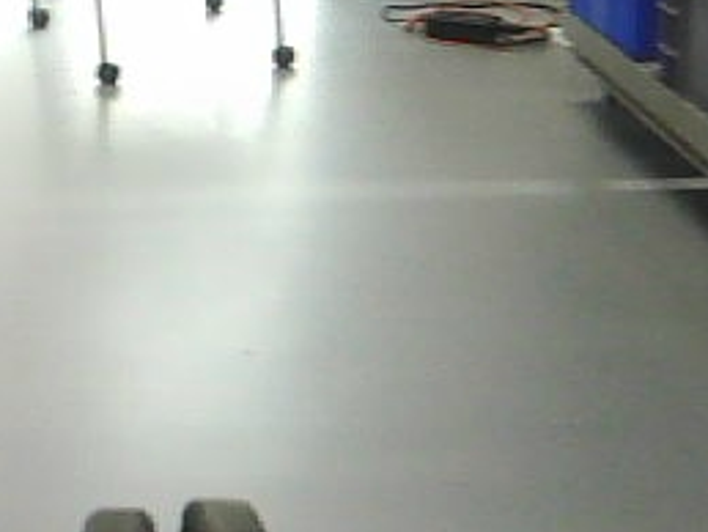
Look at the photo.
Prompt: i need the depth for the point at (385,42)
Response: 3.31 m

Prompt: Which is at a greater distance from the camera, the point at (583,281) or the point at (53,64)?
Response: the point at (53,64)

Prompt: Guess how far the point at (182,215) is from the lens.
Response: 2.39 m

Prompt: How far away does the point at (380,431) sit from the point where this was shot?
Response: 1.82 m

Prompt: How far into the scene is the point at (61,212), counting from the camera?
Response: 2.38 m

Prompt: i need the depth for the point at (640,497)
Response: 1.73 m

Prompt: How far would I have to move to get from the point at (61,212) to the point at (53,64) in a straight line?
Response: 0.82 m

